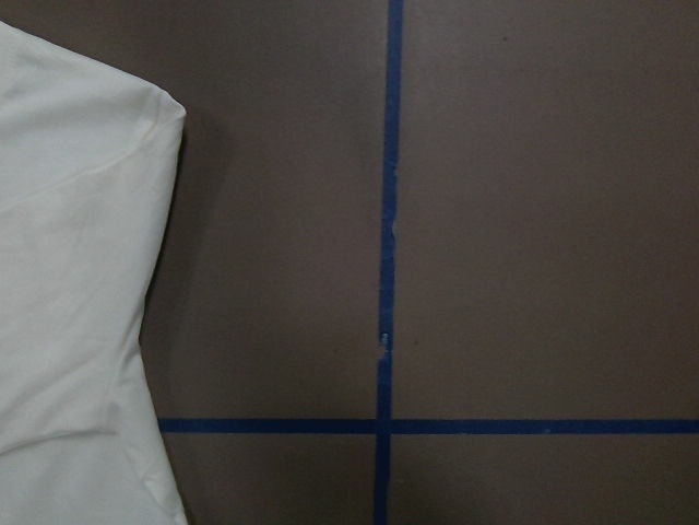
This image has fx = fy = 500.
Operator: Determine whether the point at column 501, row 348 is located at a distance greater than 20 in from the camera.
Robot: No
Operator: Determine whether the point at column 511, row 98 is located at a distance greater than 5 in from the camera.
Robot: Yes
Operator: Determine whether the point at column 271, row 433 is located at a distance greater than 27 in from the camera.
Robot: No
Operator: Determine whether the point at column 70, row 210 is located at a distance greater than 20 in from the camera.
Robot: No
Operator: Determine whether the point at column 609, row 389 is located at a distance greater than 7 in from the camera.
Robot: Yes
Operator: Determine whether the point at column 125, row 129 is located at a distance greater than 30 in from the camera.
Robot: No
